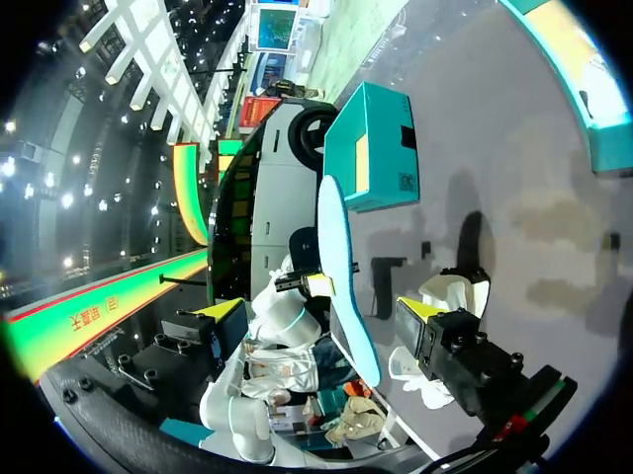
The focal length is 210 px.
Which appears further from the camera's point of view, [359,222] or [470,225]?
[359,222]

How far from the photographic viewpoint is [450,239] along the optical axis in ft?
1.166

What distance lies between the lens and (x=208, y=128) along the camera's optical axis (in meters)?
6.095

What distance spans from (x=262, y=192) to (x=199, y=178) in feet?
15.149

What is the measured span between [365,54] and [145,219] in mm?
6875

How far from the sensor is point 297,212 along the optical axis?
8.866 feet

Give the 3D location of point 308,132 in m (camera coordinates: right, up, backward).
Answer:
(-0.186, 1.337, -2.746)

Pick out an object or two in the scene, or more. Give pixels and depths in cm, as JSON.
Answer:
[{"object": "insole", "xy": [341, 286], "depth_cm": 21.1}]

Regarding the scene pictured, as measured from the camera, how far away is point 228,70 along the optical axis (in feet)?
18.979

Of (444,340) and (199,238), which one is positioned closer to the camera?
(444,340)

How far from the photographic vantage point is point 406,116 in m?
0.452

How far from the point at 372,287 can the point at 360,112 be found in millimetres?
562

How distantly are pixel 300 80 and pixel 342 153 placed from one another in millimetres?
6674

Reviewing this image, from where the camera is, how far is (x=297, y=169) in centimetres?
270.2

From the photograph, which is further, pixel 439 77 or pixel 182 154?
pixel 182 154

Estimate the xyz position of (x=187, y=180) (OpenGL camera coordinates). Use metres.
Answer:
(-4.276, 1.518, -5.615)

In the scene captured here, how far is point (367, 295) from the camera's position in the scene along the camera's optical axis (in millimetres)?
681

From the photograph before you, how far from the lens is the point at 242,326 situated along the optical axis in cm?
10.7
